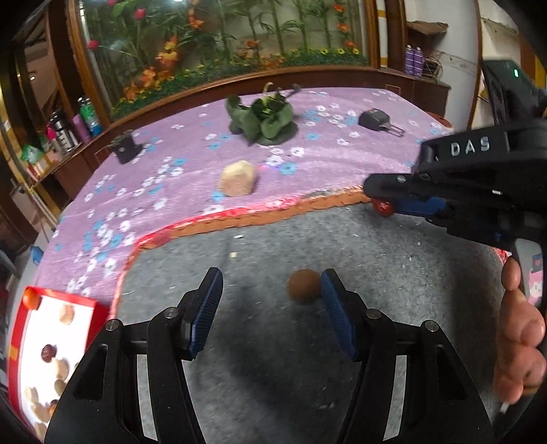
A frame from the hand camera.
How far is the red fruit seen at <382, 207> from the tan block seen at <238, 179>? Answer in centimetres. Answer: 14.7 centimetres.
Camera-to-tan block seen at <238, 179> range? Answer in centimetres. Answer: 22.2 centimetres.
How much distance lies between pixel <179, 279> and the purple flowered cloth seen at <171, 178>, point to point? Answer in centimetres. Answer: 18.6 centimetres.
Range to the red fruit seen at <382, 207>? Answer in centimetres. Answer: 14.2 centimetres.
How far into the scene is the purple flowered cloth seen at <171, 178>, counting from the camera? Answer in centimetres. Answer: 29.2 centimetres.
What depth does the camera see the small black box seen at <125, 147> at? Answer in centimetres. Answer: 37.1 centimetres.
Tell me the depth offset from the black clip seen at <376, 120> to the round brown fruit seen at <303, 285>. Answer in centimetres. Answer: -16.4 centimetres.
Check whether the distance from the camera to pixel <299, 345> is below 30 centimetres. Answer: Yes.
